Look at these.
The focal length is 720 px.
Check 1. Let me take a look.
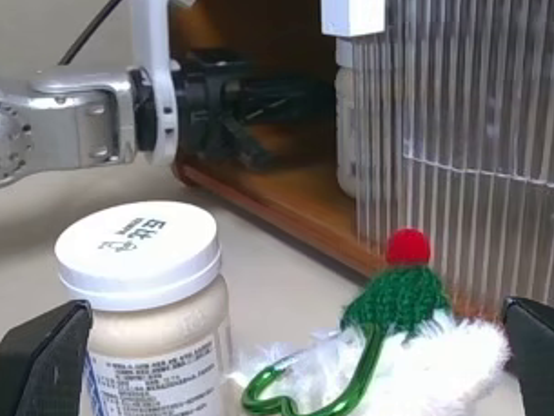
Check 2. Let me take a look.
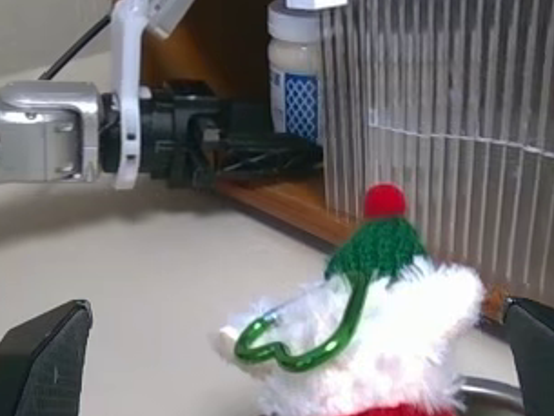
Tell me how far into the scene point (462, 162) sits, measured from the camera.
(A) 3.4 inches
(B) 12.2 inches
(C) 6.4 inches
(B)
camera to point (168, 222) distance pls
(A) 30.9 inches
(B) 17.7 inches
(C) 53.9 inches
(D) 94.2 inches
(B)
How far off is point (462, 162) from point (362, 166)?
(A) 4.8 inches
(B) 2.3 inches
(B)
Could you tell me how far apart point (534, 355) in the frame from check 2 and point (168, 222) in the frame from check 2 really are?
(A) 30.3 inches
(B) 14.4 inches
(B)
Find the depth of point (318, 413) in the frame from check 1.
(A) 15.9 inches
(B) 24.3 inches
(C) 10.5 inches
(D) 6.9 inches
(D)
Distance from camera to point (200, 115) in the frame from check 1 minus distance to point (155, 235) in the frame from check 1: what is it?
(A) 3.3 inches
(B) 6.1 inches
(B)
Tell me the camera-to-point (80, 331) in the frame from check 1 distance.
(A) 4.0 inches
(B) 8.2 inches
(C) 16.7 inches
(A)
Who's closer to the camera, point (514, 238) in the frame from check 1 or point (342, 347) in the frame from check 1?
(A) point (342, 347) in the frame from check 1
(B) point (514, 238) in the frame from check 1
(A)
